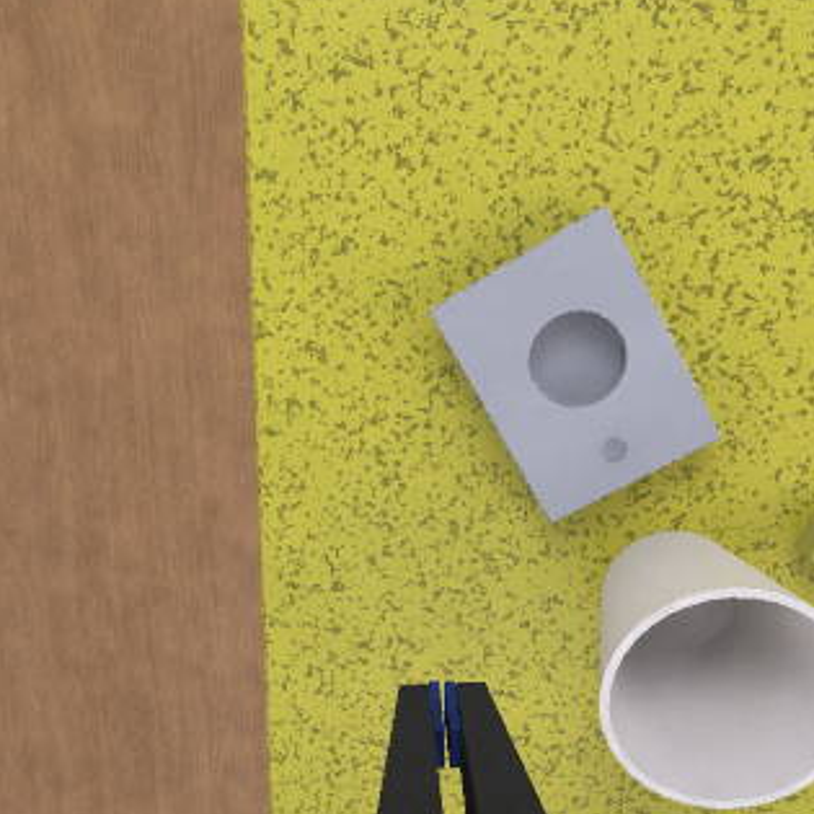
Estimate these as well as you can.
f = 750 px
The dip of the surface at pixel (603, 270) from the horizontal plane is 0°.
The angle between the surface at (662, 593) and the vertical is 8°.
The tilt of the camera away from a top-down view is 13°.
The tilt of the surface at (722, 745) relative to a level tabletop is 81°.
